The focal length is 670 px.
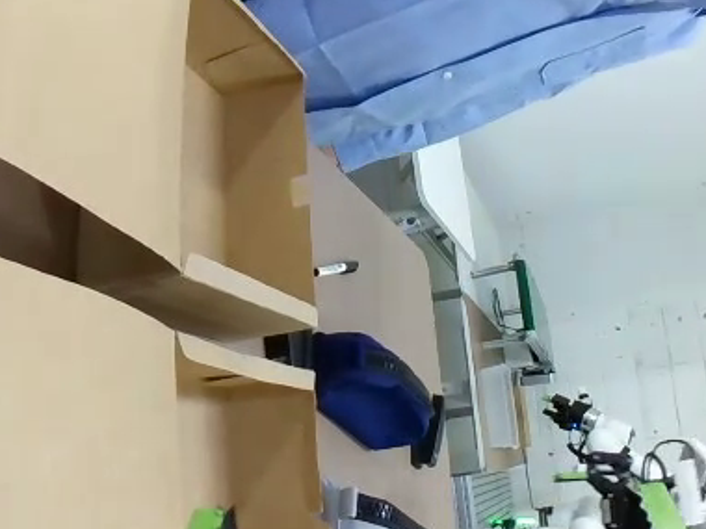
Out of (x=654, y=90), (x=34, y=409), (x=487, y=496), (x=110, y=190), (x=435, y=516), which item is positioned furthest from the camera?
(x=654, y=90)

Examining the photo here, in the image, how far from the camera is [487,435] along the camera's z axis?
2.050m

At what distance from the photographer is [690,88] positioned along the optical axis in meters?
2.759

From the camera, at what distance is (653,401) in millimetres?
3170

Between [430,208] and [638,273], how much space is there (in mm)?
2305

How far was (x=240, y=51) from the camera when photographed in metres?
0.573

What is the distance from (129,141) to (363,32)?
0.510m

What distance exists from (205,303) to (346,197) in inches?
20.71

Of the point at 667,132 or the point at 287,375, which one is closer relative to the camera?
the point at 287,375

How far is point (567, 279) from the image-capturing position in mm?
3528

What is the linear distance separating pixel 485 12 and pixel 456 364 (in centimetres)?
149.3

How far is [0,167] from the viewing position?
0.361m

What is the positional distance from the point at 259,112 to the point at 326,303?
0.266 metres

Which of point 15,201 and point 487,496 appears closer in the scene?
point 15,201

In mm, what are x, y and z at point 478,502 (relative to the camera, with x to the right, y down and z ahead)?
(400, 761, 2042)

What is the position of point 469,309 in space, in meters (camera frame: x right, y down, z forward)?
(0.377, 0.143, 2.167)

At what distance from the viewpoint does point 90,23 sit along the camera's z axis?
295 mm

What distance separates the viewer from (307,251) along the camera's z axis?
0.556 m

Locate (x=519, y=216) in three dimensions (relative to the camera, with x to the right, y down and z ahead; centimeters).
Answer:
(93.8, -28.5, 374.5)

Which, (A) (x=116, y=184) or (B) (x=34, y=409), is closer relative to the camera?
(B) (x=34, y=409)

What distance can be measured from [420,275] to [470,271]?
990mm

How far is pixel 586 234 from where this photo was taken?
3.575 meters

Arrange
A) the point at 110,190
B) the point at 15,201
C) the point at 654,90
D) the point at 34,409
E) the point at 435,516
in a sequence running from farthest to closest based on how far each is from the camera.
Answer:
the point at 654,90 → the point at 435,516 → the point at 15,201 → the point at 110,190 → the point at 34,409
